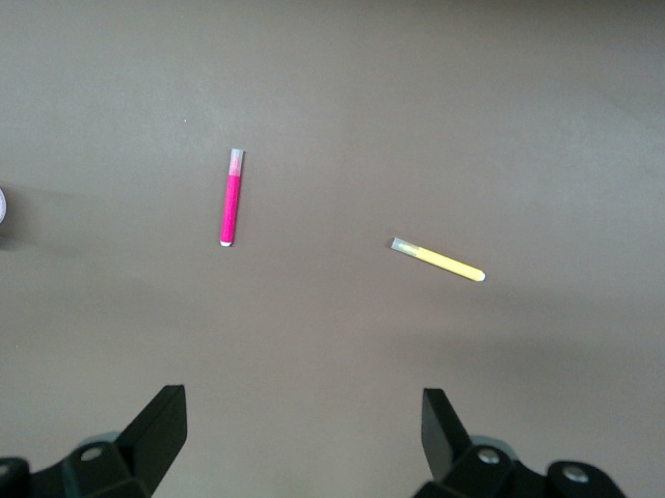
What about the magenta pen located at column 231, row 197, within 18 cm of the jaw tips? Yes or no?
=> No
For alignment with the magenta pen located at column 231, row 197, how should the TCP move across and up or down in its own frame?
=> 12.7 cm to the left; 8.7 cm up
